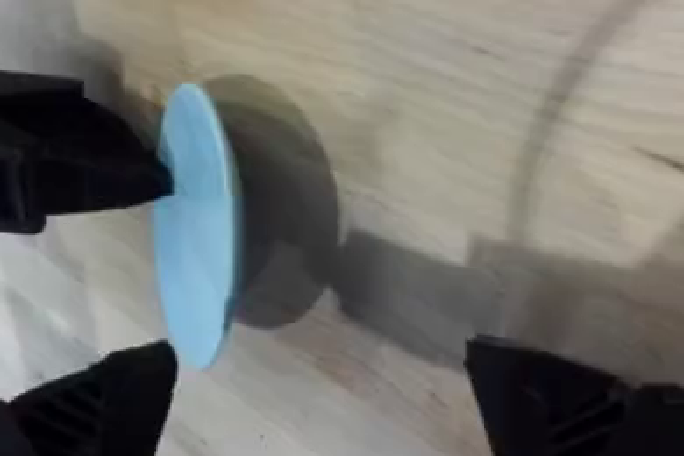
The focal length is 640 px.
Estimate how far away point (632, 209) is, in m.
0.18
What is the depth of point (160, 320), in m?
0.35
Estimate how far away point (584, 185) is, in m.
0.19
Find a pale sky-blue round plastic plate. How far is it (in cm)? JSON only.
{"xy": [197, 216], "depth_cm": 26.2}
